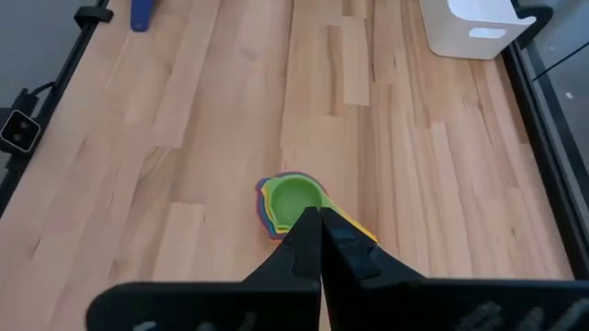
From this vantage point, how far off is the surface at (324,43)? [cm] 52.5 centimetres
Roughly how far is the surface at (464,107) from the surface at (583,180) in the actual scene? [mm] 1525 millimetres
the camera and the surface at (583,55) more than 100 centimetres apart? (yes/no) yes
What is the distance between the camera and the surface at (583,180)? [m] 1.459 metres
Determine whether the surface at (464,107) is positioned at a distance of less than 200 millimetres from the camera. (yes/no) no
